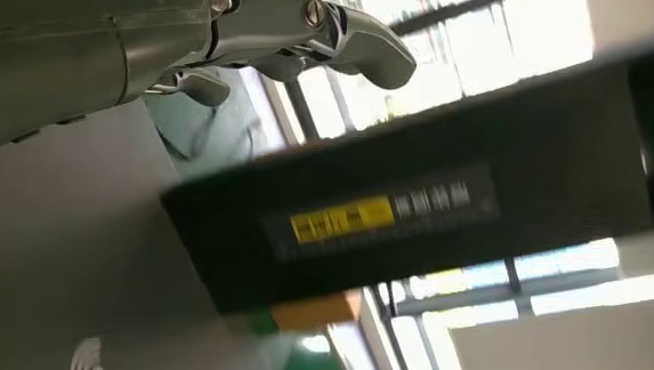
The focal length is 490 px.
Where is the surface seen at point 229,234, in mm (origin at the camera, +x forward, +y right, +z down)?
(456, -92, 46)

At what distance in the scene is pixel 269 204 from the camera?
436 mm

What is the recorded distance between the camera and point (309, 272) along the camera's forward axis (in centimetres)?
45.7

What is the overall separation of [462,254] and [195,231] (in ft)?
0.797

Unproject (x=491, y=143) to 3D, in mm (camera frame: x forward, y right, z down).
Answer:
(392, 126, -32)

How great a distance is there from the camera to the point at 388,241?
1.412 ft

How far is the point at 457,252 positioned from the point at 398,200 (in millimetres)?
70

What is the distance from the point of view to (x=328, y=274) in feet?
1.491

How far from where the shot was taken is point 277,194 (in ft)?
1.413

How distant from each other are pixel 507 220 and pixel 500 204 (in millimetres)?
16

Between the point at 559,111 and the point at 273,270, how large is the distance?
0.274 m

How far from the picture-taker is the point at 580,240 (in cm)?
42.2

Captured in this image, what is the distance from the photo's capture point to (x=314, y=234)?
1.442 ft

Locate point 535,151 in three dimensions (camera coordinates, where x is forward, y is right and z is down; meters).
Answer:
(0.392, 0.159, -0.026)

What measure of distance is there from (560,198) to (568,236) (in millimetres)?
38

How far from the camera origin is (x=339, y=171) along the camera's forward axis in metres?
0.413

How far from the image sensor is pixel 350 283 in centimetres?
45.4
